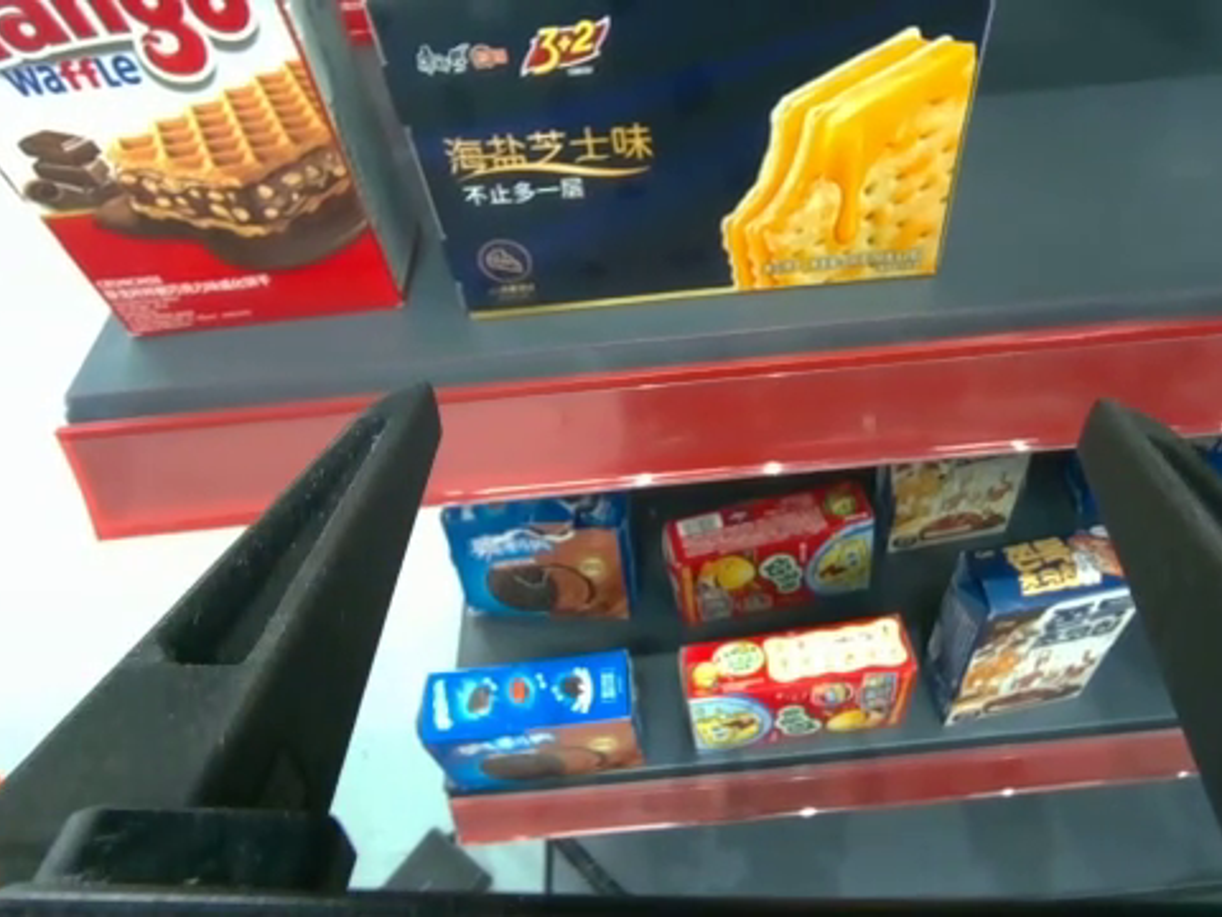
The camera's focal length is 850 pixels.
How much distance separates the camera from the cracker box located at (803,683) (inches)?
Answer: approx. 20.6 in
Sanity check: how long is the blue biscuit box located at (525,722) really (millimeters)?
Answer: approx. 126 mm
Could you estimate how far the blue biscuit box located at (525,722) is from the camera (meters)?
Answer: approx. 0.494 m
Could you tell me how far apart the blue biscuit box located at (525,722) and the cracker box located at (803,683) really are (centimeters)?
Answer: approx. 17.0 cm
